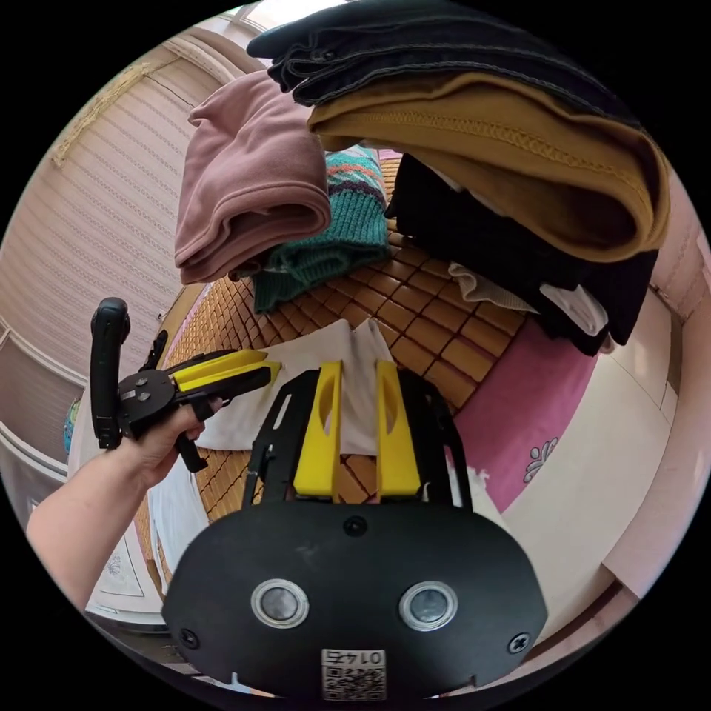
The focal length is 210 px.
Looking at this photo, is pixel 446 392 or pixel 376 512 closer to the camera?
pixel 376 512

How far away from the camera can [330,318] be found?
0.199 meters

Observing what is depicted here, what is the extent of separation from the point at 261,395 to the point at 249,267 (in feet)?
0.497

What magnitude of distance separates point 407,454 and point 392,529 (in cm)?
2.9

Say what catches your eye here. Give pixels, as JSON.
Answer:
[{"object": "mat", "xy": [415, 304]}, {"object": "white long sleeve", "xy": [311, 355]}, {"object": "pink sheet", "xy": [518, 400]}]

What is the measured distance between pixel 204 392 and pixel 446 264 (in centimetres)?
23.1

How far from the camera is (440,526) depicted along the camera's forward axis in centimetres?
4.1

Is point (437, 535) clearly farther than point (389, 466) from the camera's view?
No

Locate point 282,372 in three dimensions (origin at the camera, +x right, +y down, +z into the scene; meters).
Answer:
(-0.070, 0.010, 0.201)

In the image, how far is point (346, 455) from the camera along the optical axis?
0.143 meters

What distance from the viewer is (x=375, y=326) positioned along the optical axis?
0.163 m

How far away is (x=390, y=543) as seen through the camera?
1.52 inches

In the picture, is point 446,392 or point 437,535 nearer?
point 437,535

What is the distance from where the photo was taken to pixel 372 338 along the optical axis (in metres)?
0.160

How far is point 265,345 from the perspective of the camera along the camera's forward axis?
243mm

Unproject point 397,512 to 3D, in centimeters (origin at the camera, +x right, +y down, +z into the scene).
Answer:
(1.2, 4.0, 4.6)

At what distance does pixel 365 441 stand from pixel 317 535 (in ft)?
0.315

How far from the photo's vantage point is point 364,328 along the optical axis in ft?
0.544
